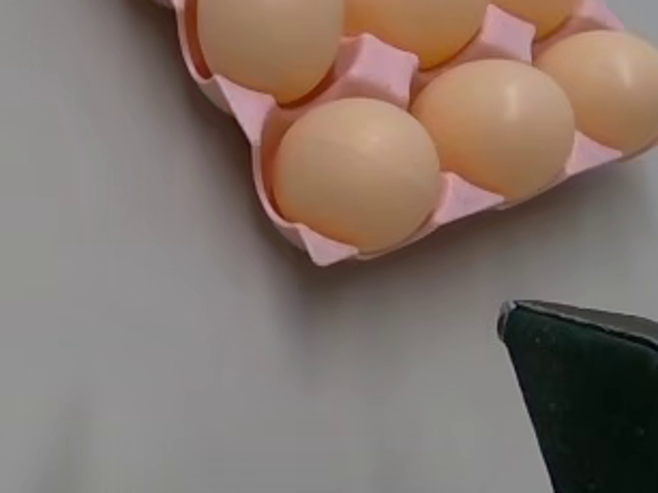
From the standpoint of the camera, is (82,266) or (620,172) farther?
(620,172)

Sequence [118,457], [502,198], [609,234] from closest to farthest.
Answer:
[118,457]
[502,198]
[609,234]

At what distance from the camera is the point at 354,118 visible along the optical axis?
0.212 meters

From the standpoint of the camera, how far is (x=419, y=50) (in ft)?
0.796

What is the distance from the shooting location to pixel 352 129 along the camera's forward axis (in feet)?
0.690

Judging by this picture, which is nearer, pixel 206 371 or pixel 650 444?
pixel 650 444

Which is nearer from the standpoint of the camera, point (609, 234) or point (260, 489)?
point (260, 489)

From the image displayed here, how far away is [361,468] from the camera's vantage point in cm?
20.2

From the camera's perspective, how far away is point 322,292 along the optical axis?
0.229 metres

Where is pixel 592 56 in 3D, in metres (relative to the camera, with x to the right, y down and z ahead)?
(0.072, -0.053, 0.252)

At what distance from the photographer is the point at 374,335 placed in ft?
0.741

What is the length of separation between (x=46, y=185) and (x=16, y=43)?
5.3 cm

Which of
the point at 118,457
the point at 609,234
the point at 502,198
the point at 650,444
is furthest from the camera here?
the point at 609,234

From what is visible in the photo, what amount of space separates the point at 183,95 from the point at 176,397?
99 millimetres

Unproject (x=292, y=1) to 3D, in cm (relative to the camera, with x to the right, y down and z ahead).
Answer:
(-0.9, -6.2, 21.5)

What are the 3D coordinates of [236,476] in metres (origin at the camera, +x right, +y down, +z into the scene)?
(-0.021, 0.053, 0.191)

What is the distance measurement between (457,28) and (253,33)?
6.2cm

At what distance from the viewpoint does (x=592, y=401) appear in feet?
0.294

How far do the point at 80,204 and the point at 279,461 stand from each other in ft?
0.278

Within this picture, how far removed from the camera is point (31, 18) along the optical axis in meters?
0.250

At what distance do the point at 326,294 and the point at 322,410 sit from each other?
0.112 feet

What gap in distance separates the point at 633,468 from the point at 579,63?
0.187 m

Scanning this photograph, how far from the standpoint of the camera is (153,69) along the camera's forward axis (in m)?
0.254
